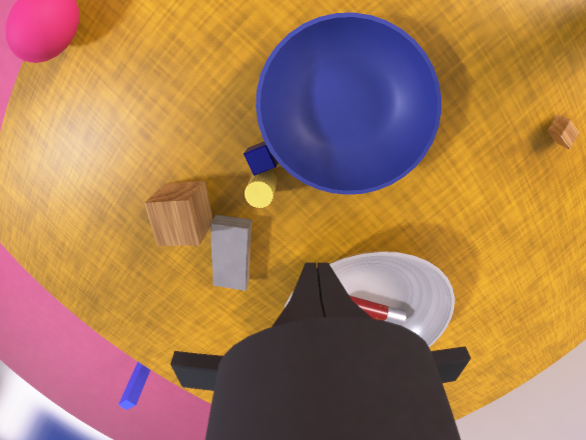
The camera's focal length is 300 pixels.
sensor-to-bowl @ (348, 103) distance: 8.1in
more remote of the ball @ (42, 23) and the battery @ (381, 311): the battery
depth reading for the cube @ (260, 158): 8.5in
